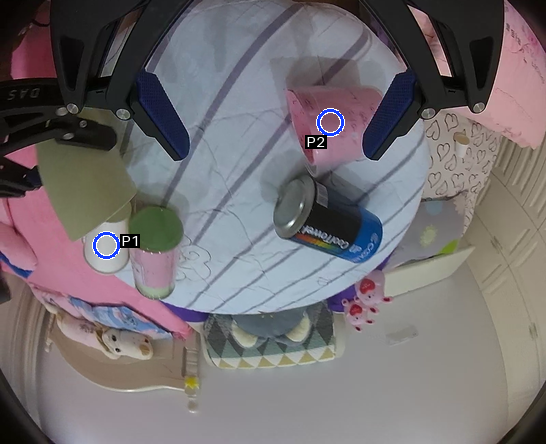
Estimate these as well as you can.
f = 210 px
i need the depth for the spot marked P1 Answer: The camera sees the spot marked P1 at a depth of 17.4 centimetres.
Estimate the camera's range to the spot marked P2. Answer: The spot marked P2 lies at roughly 11.6 centimetres from the camera.
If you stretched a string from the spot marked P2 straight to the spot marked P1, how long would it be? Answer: The estimated distance from the spot marked P1 to the spot marked P2 is 24.4 centimetres.
